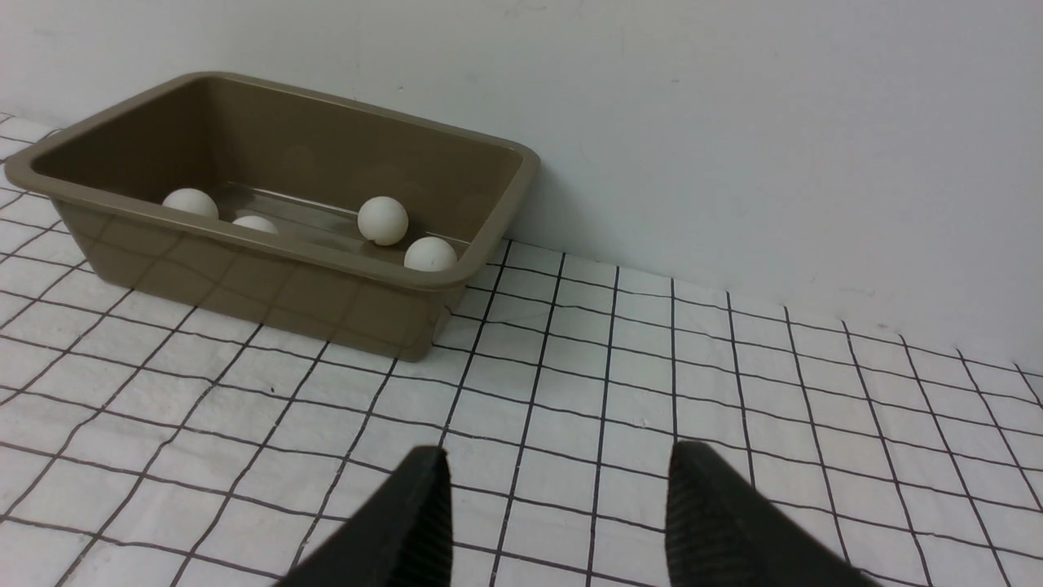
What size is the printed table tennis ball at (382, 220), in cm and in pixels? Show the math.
Physical span ≈ 4.0 cm
Edge pixels: (365, 203), (400, 238)
Span in the image = √((400 − 365)² + (238 − 203)²) = 49 px
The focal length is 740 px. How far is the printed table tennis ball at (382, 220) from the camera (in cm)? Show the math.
Distance from the camera = focal length × physical span ÷ span in the image = 740 × 4.0 ÷ 49 = 60.4 cm
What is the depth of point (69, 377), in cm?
45.0
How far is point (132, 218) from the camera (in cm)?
44.3
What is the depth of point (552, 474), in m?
0.443
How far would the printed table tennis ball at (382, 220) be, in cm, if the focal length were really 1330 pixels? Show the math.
Distance from the camera = focal length × physical span ÷ span in the image = 1330 × 4.0 ÷ 49 = 108.6 cm
